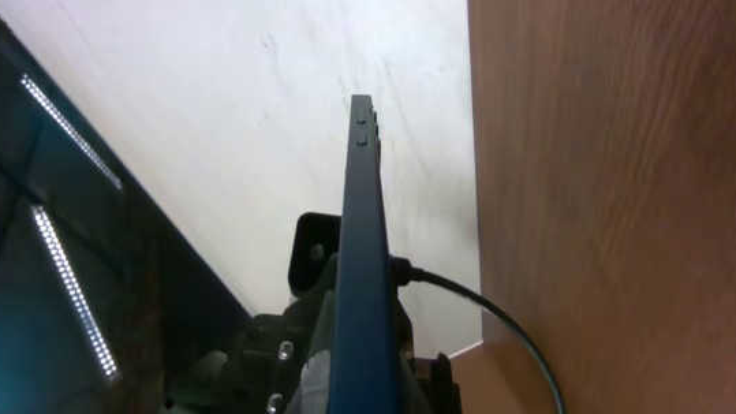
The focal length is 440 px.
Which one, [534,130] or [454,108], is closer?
[534,130]

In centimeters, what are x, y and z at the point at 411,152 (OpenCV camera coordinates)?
(5.5, -6.8, 55.5)

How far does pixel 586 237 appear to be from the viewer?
0.41 metres

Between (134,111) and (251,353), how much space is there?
31.6 cm

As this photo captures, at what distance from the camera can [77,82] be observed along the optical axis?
37.4 centimetres

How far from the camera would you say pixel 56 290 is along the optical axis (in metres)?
2.19

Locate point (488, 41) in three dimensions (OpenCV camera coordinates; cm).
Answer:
(12.0, -16.4, 43.9)

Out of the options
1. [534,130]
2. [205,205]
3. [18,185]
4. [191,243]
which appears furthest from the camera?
[18,185]

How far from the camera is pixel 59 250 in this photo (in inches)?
87.05

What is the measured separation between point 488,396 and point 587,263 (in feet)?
2.00

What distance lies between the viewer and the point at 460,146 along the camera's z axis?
578mm

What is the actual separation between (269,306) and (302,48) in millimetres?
393

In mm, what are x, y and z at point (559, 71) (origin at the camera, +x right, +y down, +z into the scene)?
(152, -108, 351)

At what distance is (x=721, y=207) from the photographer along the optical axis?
10.00 inches

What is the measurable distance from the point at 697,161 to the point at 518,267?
36.4 centimetres

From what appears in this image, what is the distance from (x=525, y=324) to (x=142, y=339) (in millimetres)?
2469

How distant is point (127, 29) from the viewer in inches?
14.17

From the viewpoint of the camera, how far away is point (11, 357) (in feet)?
6.60

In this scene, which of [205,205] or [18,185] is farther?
[18,185]

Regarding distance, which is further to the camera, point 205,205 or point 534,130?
point 205,205

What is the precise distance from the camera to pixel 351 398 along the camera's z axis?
6.6 cm

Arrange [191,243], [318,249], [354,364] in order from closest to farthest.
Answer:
[354,364]
[318,249]
[191,243]

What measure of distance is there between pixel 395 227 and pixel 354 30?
0.29 metres
